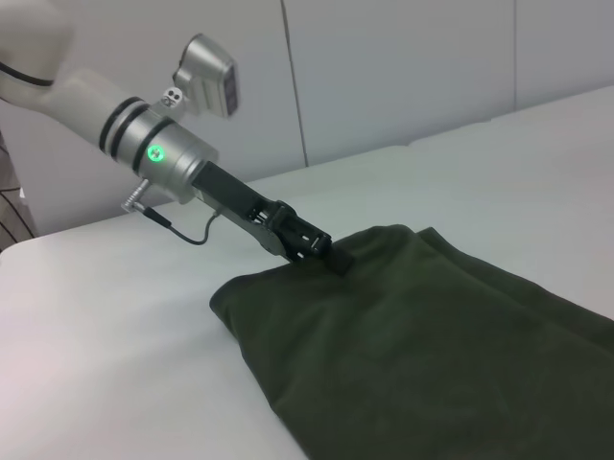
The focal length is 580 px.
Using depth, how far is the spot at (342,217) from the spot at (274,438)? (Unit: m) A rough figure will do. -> 0.35 metres
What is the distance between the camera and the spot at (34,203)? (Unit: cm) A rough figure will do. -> 81 centimetres
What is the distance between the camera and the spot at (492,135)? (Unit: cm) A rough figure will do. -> 90 centimetres
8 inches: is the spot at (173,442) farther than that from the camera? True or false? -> true
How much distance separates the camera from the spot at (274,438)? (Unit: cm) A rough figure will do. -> 38 centimetres
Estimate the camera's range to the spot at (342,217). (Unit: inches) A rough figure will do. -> 27 inches
